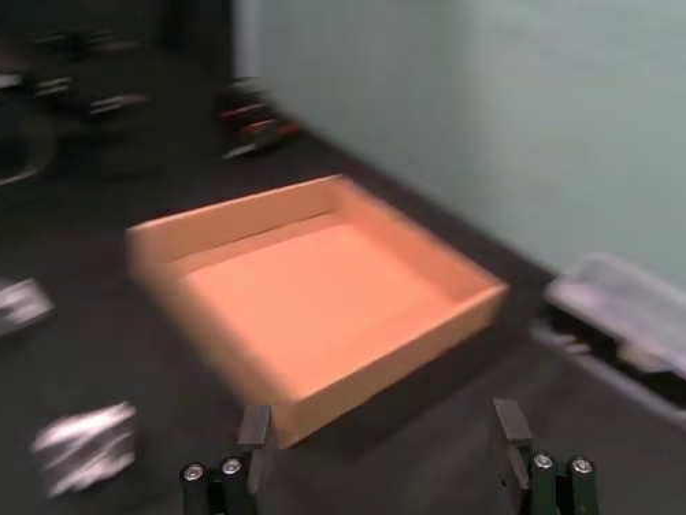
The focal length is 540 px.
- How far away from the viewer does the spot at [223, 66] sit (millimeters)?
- 1159mm
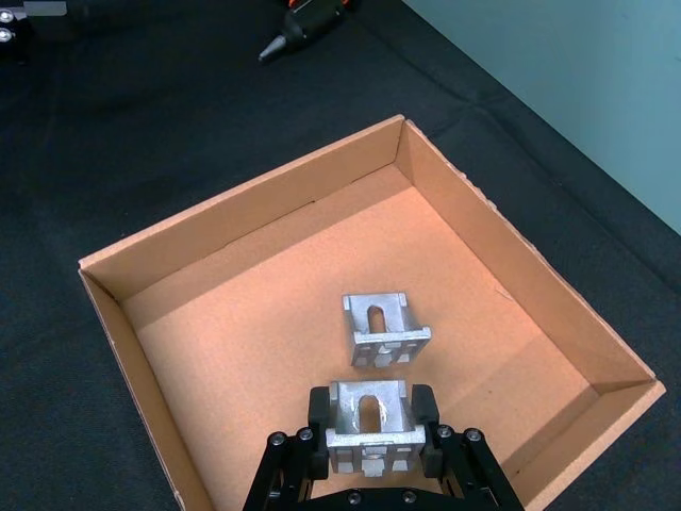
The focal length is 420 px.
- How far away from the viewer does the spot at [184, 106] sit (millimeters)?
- 309mm
